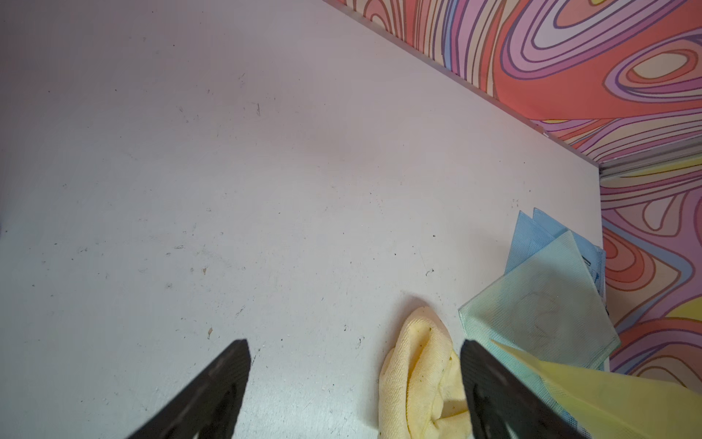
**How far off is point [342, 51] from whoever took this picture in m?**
The depth is 0.388 m.

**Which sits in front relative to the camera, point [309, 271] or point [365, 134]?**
It's point [309, 271].

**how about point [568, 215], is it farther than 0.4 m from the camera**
yes

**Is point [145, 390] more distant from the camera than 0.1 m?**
yes

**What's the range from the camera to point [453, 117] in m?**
Approximately 0.459 m.

